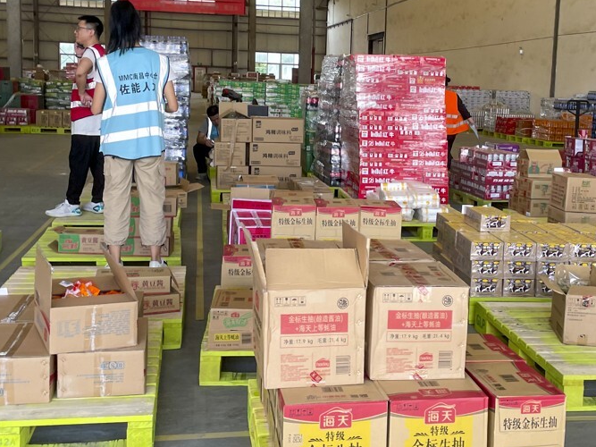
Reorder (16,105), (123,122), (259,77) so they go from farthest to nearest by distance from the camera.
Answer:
(259,77), (16,105), (123,122)

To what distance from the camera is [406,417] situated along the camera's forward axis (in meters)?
2.47

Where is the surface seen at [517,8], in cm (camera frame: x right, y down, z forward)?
(542, -530, 1897)

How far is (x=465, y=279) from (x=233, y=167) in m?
4.35

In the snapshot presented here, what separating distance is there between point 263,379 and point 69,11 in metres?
37.7

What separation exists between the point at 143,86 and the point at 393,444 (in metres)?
2.98

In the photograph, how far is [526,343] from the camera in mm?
3920

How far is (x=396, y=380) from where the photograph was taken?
267 centimetres

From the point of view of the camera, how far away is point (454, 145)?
16.5 meters

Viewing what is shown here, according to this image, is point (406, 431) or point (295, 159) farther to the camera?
point (295, 159)

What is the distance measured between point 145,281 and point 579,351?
2.32 m

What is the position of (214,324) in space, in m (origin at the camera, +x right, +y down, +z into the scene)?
(-0.41, 0.50, 3.82)

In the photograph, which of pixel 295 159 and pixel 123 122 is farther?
pixel 295 159

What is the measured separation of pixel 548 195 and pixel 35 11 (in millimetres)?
34014

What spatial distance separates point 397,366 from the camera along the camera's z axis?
2679 mm

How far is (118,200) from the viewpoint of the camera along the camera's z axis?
4.79m

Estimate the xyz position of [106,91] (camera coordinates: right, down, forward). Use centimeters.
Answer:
(-114, -79, 466)

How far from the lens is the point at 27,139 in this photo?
1602cm

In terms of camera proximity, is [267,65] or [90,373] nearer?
[90,373]

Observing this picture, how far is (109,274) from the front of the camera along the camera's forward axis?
12.4 ft

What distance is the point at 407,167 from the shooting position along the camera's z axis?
7.96 m

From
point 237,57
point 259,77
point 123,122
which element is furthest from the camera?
point 237,57

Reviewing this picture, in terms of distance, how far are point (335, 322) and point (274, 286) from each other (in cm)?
24
